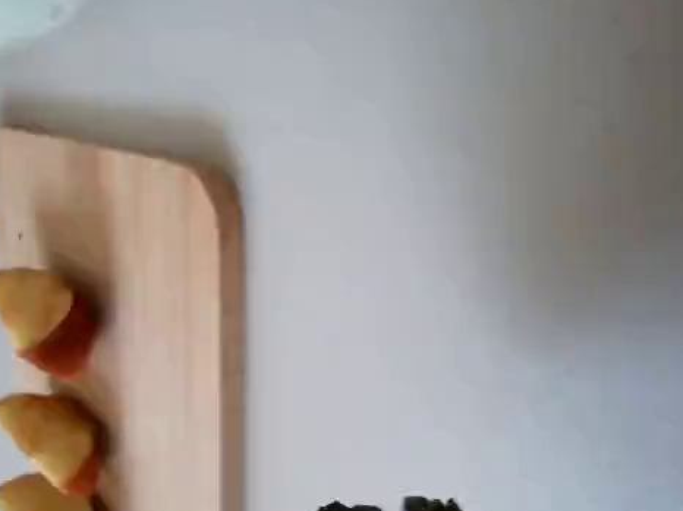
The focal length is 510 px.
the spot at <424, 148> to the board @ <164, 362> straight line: 8.8 cm
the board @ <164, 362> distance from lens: 13.1 cm
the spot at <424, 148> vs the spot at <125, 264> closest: the spot at <424, 148>
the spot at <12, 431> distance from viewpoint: 14.9 cm
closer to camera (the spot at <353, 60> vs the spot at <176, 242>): the spot at <353, 60>
